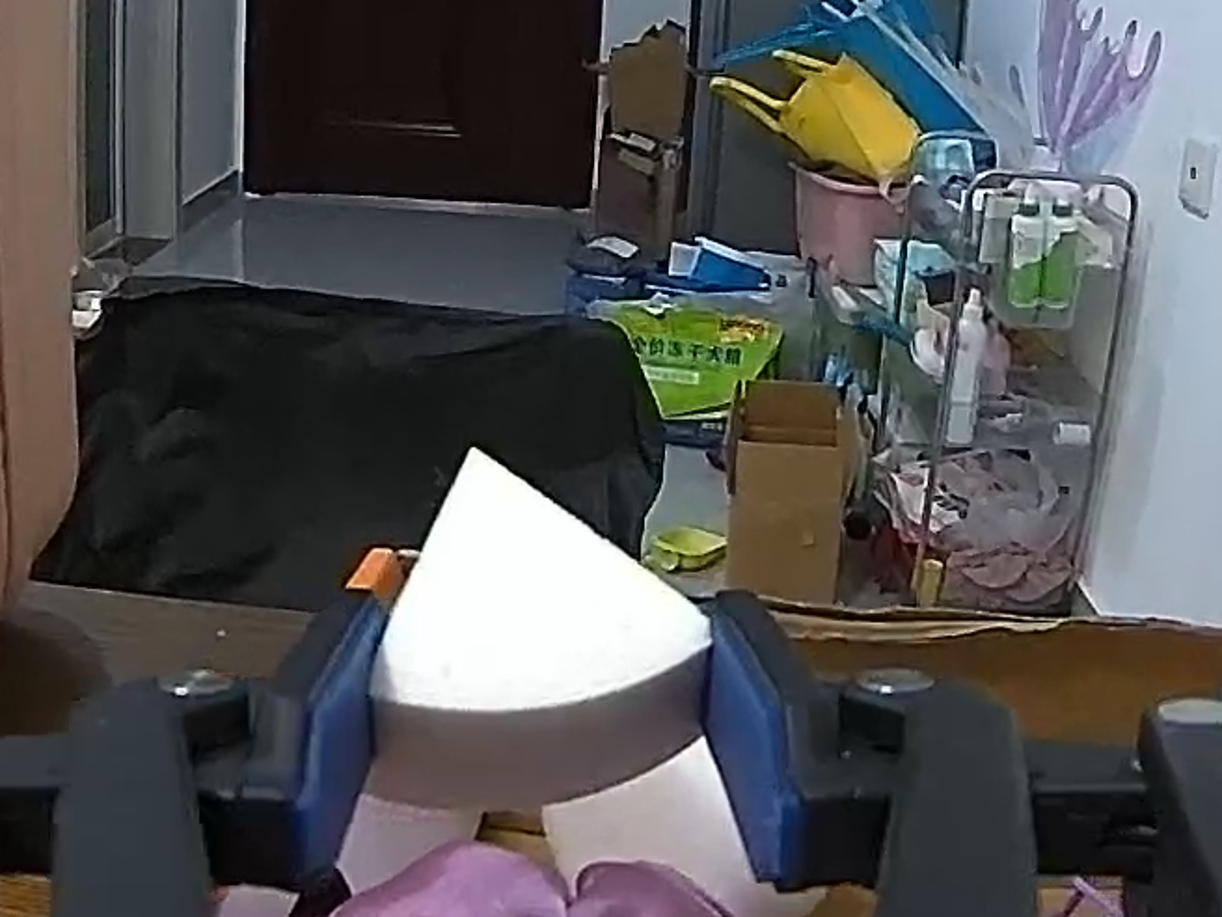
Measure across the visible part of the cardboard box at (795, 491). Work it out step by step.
Actual size ≈ 16.8 cm
Edges: (731, 488), (844, 494)
Size in the image = √((844 - 731)² + (494 - 488)²) = 113 px
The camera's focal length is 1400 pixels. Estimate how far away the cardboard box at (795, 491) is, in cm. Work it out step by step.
Depth = focal length · actual size / size in the image = 1400 · 16.8 / 113 = 208.1 cm
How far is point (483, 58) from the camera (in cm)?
460.2
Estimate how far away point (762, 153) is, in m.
2.796
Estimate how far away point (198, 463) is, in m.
1.098
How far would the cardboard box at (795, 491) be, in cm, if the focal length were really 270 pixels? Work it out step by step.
Depth = focal length · actual size / size in the image = 270 · 16.8 / 113 = 40.1 cm
